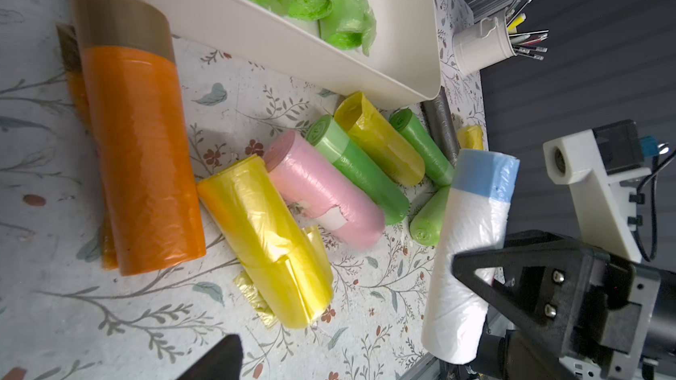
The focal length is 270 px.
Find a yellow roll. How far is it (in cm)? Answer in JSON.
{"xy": [281, 253], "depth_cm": 19.8}
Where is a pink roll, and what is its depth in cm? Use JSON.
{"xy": [308, 181], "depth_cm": 22.4}
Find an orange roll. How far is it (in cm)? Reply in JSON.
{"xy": [123, 30], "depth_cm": 15.0}
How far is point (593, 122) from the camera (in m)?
0.623
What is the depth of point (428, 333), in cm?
20.1
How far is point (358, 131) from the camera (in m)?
0.286
